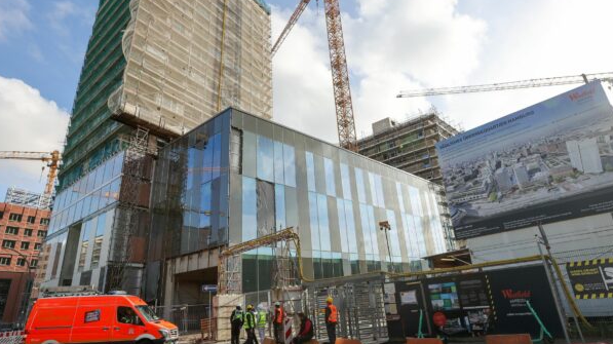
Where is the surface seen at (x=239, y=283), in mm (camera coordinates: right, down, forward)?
(-4148, 7005, 23020)

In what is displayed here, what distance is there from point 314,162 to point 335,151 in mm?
3615

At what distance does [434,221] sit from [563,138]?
28.3 metres

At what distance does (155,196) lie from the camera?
32704mm

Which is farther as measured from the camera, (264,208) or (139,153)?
(139,153)

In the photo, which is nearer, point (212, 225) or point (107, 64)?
point (212, 225)

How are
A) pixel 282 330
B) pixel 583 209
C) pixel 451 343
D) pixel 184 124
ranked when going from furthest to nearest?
pixel 184 124 → pixel 583 209 → pixel 282 330 → pixel 451 343

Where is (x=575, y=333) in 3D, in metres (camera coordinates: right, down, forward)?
(8.62, 5.16, 11.31)

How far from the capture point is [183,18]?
4343 centimetres

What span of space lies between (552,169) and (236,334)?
1785 centimetres

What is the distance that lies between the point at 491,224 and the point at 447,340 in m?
11.1

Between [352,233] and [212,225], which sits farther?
[352,233]

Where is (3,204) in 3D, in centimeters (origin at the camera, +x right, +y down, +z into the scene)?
(-5974, 647, 7451)

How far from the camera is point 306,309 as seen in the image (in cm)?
1468

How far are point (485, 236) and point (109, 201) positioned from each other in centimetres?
3074

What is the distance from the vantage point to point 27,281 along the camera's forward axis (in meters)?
68.2

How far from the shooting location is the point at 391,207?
3901 centimetres

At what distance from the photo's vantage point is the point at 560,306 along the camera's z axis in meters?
9.83

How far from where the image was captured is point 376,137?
7815 centimetres

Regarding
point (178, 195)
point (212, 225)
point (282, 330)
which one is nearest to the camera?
point (282, 330)

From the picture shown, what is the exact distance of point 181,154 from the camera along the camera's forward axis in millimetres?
31364

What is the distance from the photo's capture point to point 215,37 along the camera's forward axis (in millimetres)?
47225

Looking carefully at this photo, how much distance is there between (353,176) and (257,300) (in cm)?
1741
